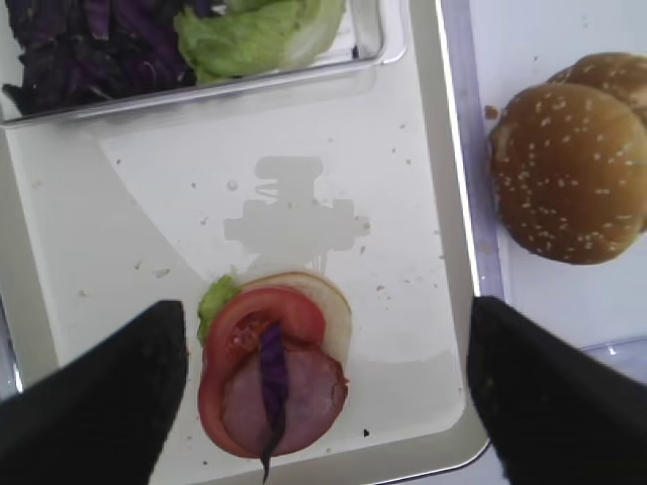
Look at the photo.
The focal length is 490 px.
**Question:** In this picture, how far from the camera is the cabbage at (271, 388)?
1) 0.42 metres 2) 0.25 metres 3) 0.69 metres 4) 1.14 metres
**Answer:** 2

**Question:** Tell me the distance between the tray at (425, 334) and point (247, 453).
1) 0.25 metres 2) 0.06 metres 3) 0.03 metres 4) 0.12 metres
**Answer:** 4

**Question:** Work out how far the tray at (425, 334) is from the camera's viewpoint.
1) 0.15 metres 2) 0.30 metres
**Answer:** 2

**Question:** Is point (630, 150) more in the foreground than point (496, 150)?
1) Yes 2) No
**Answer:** 1

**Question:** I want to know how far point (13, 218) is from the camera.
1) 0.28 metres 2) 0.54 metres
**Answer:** 1

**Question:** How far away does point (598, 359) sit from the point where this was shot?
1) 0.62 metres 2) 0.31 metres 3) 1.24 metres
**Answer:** 2

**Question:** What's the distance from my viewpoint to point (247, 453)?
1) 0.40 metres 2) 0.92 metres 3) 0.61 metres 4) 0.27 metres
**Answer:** 4

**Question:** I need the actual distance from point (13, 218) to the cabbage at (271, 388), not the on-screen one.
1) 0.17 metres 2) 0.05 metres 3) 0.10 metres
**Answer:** 1

